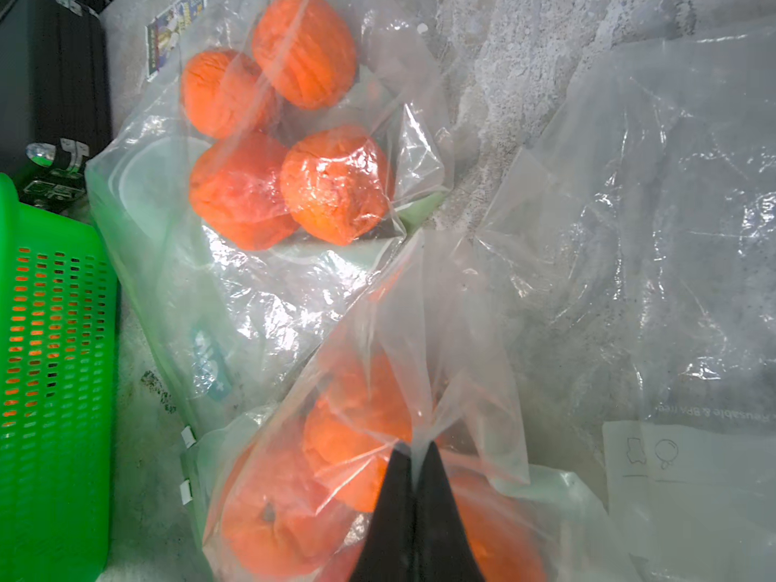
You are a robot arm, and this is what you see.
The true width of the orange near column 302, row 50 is 5.9 cm.
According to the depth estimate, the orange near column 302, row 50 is 21.9 cm from the camera.
